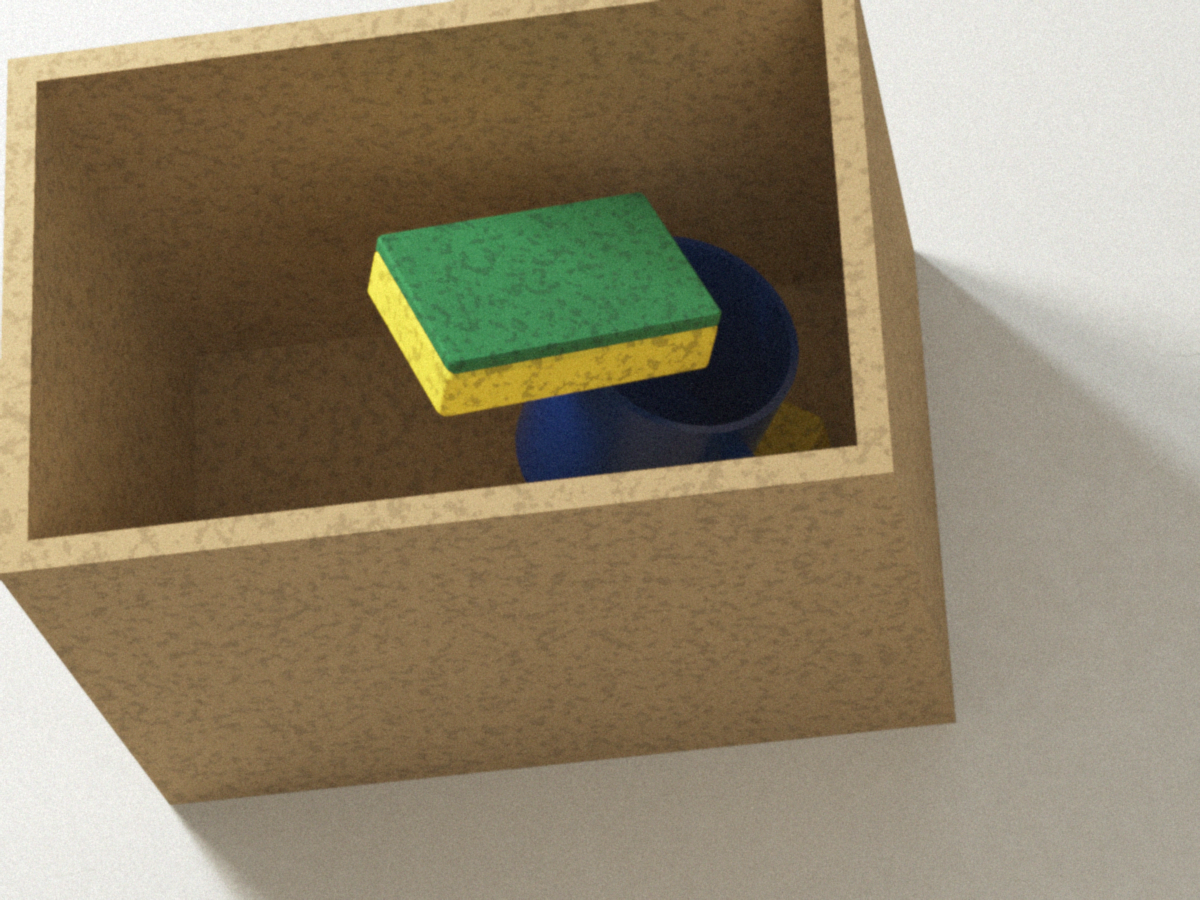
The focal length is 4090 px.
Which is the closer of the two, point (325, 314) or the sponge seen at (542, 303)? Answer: sponge seen at (542, 303)
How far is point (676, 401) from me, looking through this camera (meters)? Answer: 1.53
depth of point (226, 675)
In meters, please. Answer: 1.44
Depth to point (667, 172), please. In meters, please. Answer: 1.52
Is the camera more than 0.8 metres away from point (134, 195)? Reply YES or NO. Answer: YES.
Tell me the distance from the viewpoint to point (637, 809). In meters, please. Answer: 1.52
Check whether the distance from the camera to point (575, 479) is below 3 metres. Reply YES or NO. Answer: YES.
